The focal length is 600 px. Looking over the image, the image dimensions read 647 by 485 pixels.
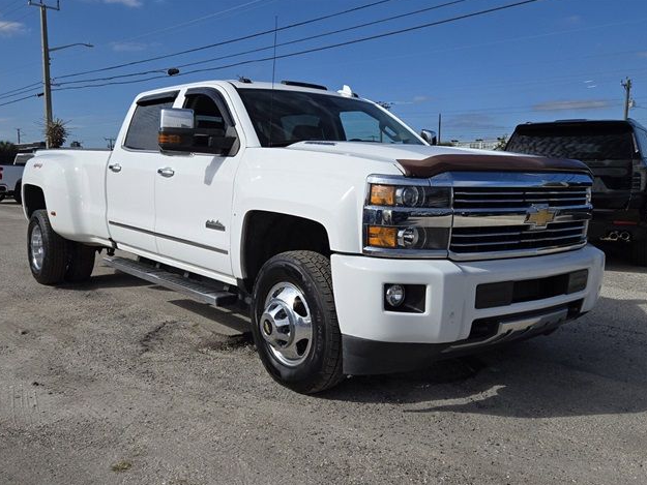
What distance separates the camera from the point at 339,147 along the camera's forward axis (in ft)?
12.6

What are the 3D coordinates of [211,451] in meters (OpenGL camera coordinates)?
(-0.55, -1.03, -2.94)

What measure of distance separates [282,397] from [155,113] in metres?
3.11

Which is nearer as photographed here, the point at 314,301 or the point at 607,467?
the point at 607,467

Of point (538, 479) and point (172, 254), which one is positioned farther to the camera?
point (172, 254)

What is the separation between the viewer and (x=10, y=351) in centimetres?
452

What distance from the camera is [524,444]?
305cm

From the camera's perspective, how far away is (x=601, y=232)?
7.65m

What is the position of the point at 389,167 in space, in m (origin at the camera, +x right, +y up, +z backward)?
(0.34, 0.39, -3.08)

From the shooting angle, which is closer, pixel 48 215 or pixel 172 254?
pixel 172 254

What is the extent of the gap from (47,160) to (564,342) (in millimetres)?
5565

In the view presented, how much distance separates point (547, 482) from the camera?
2693 mm

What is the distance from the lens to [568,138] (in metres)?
8.05

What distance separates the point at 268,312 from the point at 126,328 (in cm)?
202

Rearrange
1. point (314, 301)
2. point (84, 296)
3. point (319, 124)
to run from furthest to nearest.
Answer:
point (84, 296)
point (319, 124)
point (314, 301)

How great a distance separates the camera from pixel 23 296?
632 cm

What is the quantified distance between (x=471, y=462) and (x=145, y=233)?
3.38m

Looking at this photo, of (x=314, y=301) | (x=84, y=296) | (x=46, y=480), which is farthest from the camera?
(x=84, y=296)

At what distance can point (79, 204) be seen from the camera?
20.1 feet

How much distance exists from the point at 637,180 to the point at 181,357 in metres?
6.07

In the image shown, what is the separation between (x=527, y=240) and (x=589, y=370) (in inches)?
51.7

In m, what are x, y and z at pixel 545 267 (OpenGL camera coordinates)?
(1.26, -0.14, -3.40)

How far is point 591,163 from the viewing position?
303 inches
